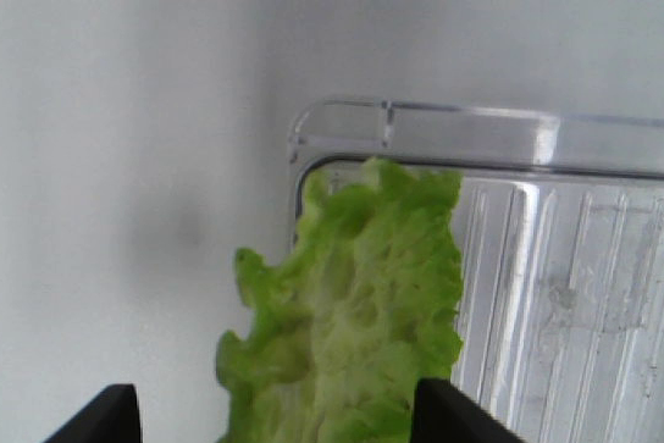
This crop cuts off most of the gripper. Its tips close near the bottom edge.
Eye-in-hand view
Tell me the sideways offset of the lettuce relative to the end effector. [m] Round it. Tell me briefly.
Something like 0.02 metres to the right.
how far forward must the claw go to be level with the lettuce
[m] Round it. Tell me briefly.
0.04 metres along the approach axis.
